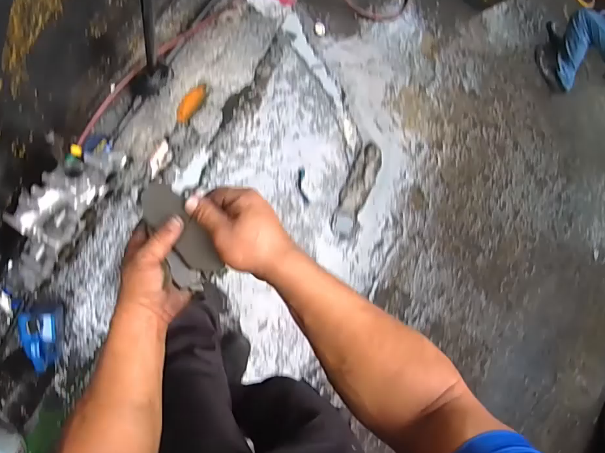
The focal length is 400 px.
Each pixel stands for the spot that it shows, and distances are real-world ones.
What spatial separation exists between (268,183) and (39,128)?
67.5 centimetres

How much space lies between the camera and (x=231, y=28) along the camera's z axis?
116.6 cm

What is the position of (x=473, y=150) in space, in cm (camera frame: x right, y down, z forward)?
(71.8, -31.4, 153.1)

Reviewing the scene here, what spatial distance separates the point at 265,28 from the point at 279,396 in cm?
109.5

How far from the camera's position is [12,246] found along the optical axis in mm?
868

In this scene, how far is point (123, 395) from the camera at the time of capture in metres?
0.335

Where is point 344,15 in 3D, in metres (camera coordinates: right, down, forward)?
(0.197, -0.763, 1.323)

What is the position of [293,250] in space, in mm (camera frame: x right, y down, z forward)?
(-9, 23, 390)

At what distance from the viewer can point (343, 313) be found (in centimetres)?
36.5

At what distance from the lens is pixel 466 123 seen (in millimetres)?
1522

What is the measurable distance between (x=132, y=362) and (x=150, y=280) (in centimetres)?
8.9

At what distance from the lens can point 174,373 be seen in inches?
26.45

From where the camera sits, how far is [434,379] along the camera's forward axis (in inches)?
12.92

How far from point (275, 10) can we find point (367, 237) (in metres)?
0.819

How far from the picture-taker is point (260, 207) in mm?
401

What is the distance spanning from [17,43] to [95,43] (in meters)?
0.344

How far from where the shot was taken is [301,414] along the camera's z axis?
658mm
